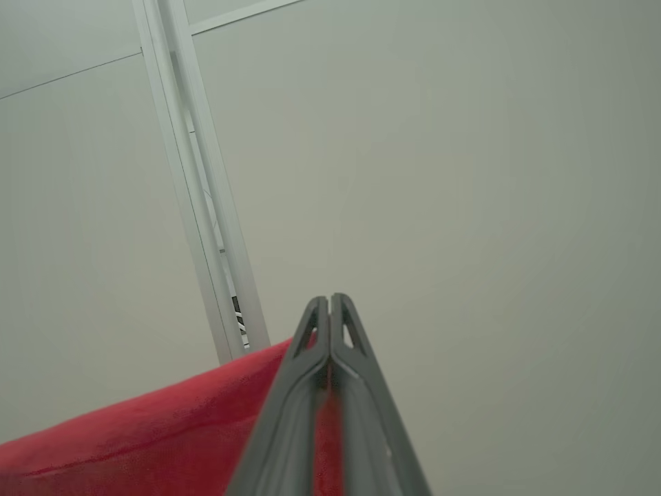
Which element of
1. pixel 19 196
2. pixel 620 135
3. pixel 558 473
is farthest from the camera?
pixel 19 196

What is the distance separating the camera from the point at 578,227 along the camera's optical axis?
43.8 centimetres

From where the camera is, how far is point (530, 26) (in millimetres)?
462

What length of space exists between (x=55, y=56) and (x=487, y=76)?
0.616 m

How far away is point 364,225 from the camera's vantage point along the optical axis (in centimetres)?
46.3

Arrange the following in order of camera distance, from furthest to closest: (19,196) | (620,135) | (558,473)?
(19,196), (620,135), (558,473)

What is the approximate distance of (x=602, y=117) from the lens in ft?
1.460

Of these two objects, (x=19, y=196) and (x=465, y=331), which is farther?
(x=19, y=196)

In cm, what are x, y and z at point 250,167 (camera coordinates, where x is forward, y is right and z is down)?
(48.0, -11.2, -11.2)

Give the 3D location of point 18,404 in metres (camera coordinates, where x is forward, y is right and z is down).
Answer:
(0.466, -0.464, 0.230)

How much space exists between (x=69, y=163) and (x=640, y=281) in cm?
80.0

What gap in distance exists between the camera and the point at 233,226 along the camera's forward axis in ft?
1.572

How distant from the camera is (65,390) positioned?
1.531ft

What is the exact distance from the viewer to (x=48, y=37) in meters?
0.505

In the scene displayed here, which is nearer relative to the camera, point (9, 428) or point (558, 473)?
point (558, 473)

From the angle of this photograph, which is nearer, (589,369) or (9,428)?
(589,369)

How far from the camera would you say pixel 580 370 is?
417mm

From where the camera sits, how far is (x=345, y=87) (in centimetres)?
47.8

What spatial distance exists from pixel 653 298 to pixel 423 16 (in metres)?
0.475

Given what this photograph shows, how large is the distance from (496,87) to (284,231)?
0.338 metres

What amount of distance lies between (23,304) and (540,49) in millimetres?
810

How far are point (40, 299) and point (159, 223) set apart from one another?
0.215 m

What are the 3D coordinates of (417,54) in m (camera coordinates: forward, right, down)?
(0.473, 0.116, -0.259)
